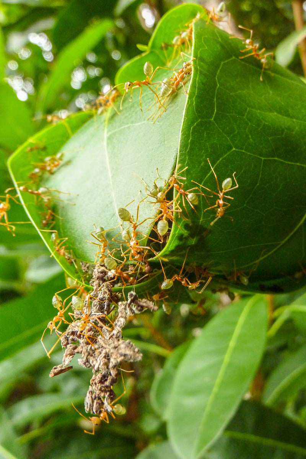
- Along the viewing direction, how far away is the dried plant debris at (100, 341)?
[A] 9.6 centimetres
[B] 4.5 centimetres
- A
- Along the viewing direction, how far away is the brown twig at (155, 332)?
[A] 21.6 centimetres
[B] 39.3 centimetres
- A
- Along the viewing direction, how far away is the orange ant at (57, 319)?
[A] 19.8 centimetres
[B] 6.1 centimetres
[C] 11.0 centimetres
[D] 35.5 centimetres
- C
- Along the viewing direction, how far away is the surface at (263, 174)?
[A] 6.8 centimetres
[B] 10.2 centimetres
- B
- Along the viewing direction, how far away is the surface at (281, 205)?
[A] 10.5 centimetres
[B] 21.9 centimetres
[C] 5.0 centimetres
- A
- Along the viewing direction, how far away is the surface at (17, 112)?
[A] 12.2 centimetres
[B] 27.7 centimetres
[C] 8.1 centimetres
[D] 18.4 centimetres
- D
